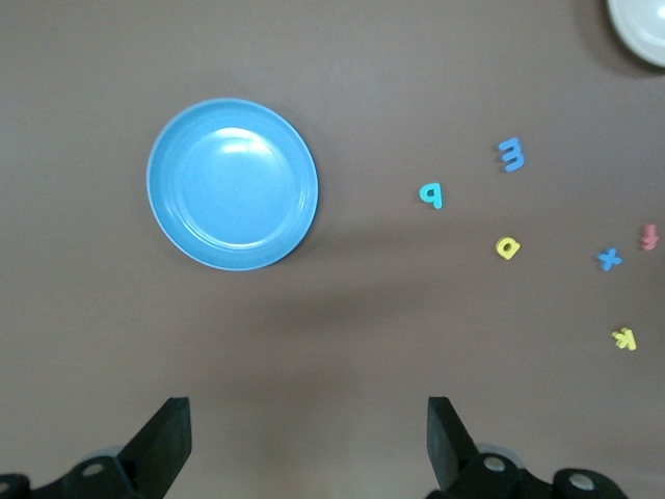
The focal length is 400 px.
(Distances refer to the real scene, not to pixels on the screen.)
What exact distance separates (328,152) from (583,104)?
309 mm

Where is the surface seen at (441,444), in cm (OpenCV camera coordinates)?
(3.4, 6.2, 13.1)

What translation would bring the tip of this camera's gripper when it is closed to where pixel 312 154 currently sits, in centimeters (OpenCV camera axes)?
(-1.8, -18.2, 31.8)

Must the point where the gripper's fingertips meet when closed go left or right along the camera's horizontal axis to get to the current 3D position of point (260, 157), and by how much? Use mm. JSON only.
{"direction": "left", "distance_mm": 79}

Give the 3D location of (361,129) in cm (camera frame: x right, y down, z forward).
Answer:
(3.0, -14.8, 47.7)

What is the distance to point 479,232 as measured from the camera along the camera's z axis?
0.509m

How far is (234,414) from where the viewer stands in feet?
1.836

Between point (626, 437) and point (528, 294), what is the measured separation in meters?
0.278

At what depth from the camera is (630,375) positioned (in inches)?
22.10

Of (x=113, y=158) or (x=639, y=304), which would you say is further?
(x=639, y=304)

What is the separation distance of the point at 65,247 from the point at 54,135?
0.135 metres

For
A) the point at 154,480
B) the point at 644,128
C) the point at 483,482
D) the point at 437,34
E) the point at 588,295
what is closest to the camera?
the point at 483,482

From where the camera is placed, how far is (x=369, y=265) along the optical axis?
1.690 ft

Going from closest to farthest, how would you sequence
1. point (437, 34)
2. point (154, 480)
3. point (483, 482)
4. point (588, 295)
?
point (483, 482)
point (154, 480)
point (437, 34)
point (588, 295)

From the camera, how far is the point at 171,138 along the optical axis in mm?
459

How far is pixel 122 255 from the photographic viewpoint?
50.4 centimetres

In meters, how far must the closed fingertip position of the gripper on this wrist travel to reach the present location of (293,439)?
0.456

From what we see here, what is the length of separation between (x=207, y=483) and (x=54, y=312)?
0.322 m

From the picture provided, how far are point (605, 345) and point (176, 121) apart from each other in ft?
2.045

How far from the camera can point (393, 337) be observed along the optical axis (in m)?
0.538

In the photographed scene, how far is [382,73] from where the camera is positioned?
0.463m

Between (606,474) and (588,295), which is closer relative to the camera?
(588,295)

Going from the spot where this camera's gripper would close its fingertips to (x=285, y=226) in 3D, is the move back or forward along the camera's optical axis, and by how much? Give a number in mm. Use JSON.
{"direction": "forward", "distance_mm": 327}

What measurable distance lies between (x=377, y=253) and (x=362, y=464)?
1.034 feet

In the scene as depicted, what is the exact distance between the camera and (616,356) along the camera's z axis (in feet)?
1.817

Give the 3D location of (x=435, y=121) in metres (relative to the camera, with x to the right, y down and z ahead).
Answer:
(0.119, -0.158, 0.477)

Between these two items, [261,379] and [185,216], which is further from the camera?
[261,379]
